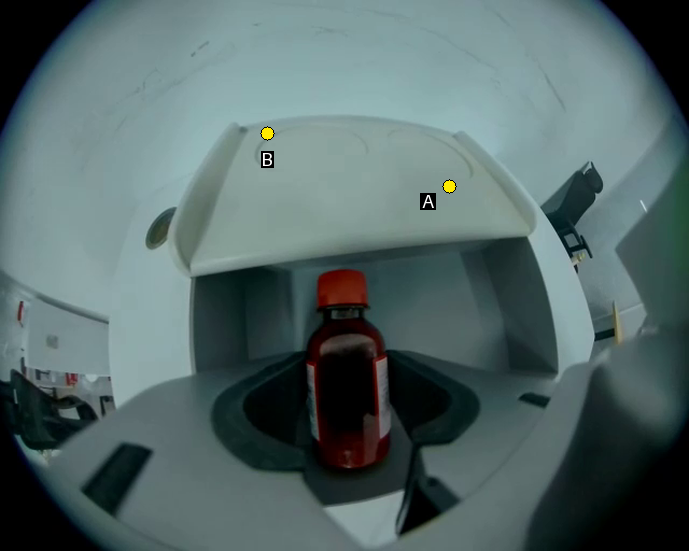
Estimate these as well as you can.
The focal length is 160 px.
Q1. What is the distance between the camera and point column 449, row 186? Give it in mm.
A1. 94 millimeters

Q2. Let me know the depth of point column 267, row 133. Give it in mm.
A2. 98 millimeters

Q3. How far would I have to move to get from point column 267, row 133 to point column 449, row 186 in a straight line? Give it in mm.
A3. 145 millimeters

